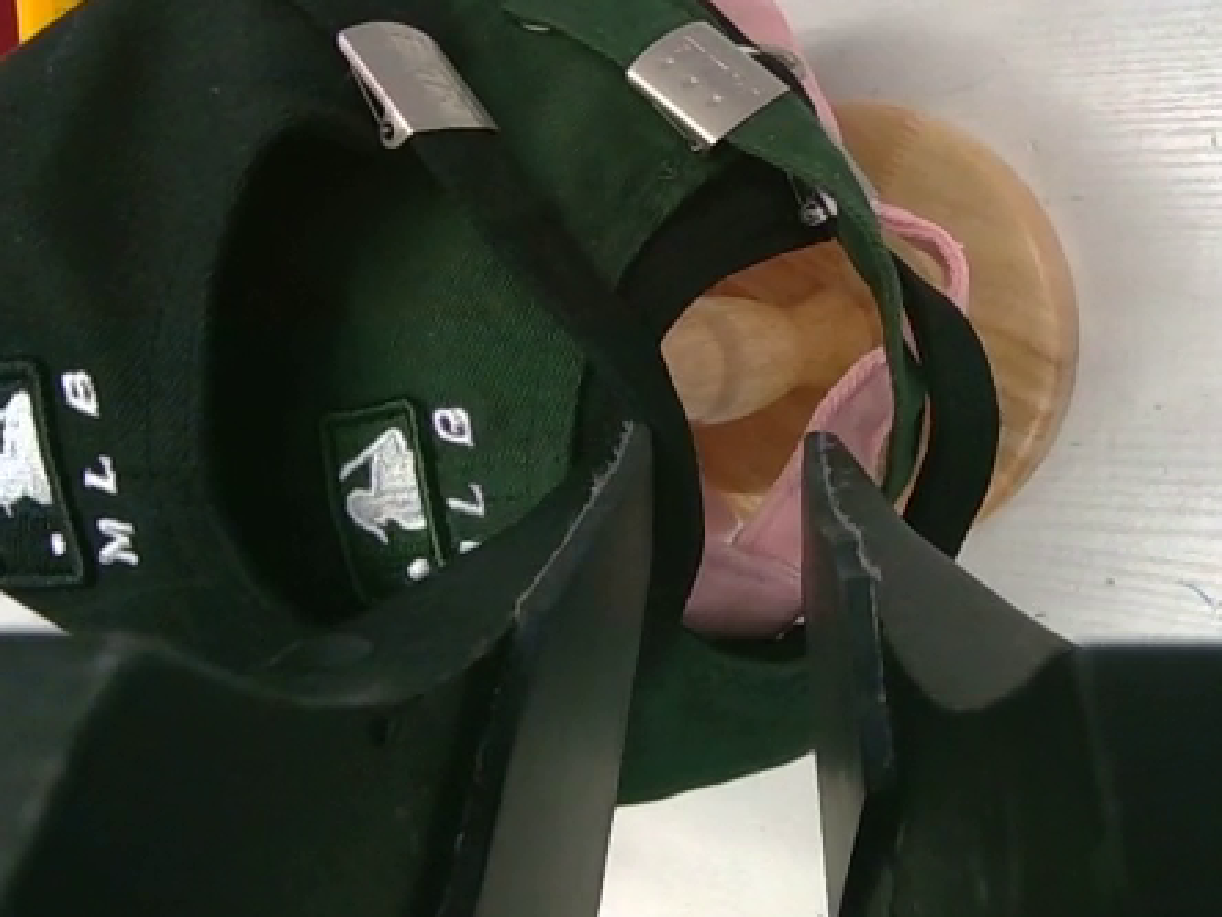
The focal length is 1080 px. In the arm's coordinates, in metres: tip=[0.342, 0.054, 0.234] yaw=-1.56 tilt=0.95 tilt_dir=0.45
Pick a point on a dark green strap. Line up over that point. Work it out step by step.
Dark green strap: at (601, 15)
Spot straight below the gripper: (1103, 355)
Gap right in the picture ≈ -0.035 m
Gap up in the picture ≈ 0.067 m
Picture right, in the arm's axes = (cos(yaw), sin(yaw)) = (cos(-1.56), sin(-1.56)) = (0.011, -1.000)
Picture up, in the arm's axes = (-sin(yaw), cos(yaw)) = (1.000, 0.011)
Move = gap right × picture right + gap up × picture up = -0.035 × (0.011, -1.000) + 0.067 × (1.000, 0.011) = (0.067, 0.036) m
New position = tip + move = (0.342, 0.054) + (0.067, 0.036) = (0.409, 0.090) m
Distance to move = √(0.067² + 0.036²) = 0.076 m
Lined up to begin with (within 0.02 m)? 0.076 ≥ 0.02, so no
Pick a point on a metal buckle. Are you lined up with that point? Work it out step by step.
Metal buckle: at (414, 86)
Spot straight below the gripper: (1103, 355)
Gap right in the picture ≈ -0.044 m
Gap up in the picture ≈ 0.051 m
Picture right, in the arm's axes = (cos(yaw), sin(yaw)) = (cos(-1.56), sin(-1.56)) = (0.011, -1.000)
Picture up, in the arm's axes = (-sin(yaw), cos(yaw)) = (1.000, 0.011)
Move = gap right × picture right + gap up × picture up = -0.044 × (0.011, -1.000) + 0.051 × (1.000, 0.011) = (0.051, 0.045) m
New position = tip + move = (0.342, 0.054) + (0.051, 0.045) = (0.393, 0.099) m
Distance to move = √(0.051² + 0.045²) = 0.068 m
Lined up (within 0.02 m)? 0.068 ≥ 0.02, so no
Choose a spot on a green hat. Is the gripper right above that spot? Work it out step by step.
Green hat: at (295, 271)
Spot straight below the gripper: (1103, 355)
Gap right in the picture ≈ -0.055 m
Gap up in the picture ≈ 0.025 m
Picture right, in the arm's axes = (cos(yaw), sin(yaw)) = (cos(-1.56), sin(-1.56)) = (0.011, -1.000)
Picture up, in the arm's axes = (-sin(yaw), cos(yaw)) = (1.000, 0.011)
Move = gap right × picture right + gap up × picture up = -0.055 × (0.011, -1.000) + 0.025 × (1.000, 0.011) = (0.024, 0.055) m
New position = tip + move = (0.342, 0.054) + (0.024, 0.055) = (0.366, 0.109) m
Distance to move = √(0.024² + 0.055²) = 0.060 m
Lined up (within 0.02 m)? 0.060 ≥ 0.02, so no
